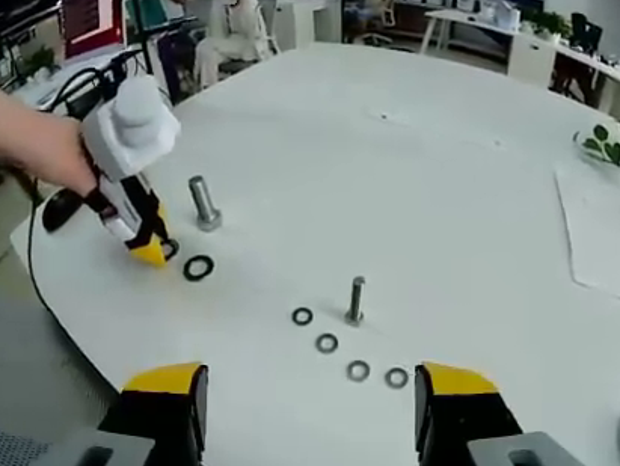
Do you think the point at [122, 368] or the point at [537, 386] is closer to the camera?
the point at [537, 386]
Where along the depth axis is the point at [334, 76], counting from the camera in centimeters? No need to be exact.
around 76 cm
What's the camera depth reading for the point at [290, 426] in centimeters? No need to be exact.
around 21 cm
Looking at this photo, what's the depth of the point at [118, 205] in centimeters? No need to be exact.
around 25 cm
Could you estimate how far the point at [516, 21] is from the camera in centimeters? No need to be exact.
around 206 cm
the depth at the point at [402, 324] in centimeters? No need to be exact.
around 27 cm
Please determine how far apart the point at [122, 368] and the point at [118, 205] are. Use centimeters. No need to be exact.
around 15 cm
